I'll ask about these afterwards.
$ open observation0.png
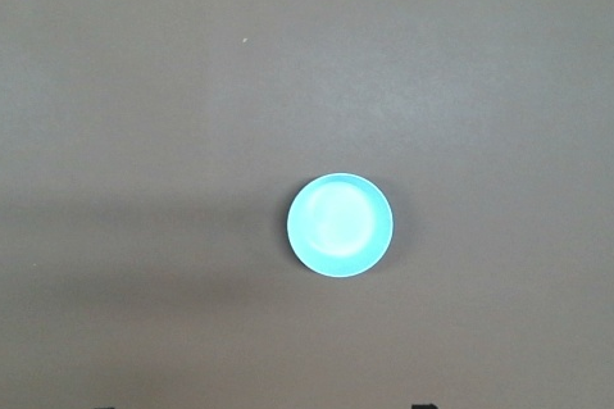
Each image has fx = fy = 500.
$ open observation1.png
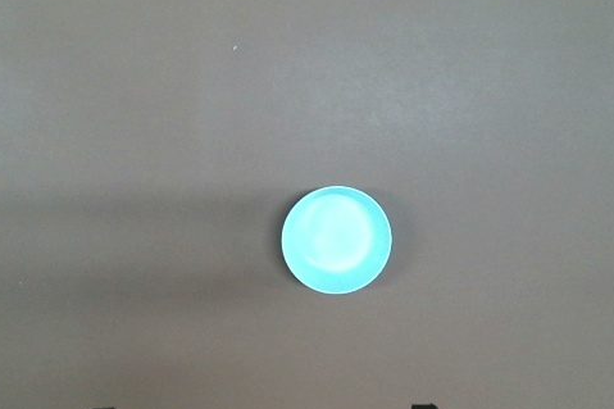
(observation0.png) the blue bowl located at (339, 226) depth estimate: 59.8 cm
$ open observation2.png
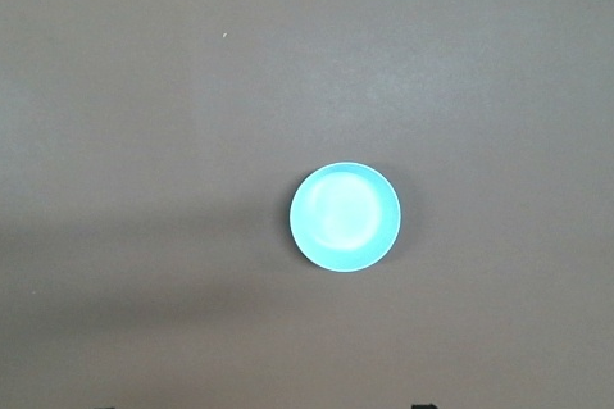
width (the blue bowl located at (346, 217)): 12.5 cm
